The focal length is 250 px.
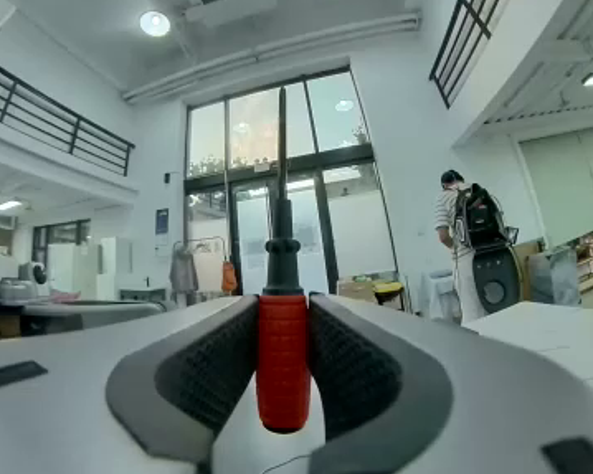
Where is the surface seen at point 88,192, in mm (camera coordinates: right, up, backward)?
(-3562, 567, -3457)

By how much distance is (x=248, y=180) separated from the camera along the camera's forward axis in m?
4.194

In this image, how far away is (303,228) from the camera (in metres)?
4.013

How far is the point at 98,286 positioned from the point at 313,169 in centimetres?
420.0

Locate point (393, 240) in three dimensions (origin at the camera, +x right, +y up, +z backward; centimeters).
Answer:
(141.6, -8.4, -358.4)

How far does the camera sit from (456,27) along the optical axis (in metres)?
2.131

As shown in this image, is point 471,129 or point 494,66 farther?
point 471,129

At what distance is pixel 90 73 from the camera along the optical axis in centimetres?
323.6

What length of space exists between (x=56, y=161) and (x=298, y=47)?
4527 millimetres

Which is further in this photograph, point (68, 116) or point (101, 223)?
point (101, 223)

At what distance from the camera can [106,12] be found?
8.246 ft

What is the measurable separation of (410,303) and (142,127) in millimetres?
5894

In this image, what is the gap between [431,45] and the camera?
9.871 feet

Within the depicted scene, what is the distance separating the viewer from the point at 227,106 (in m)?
4.379

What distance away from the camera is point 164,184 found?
13.732 feet

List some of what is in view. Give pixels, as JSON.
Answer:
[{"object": "screwdriver", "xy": [281, 355]}]

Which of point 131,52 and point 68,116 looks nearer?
point 68,116

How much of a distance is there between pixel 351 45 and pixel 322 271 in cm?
404.1
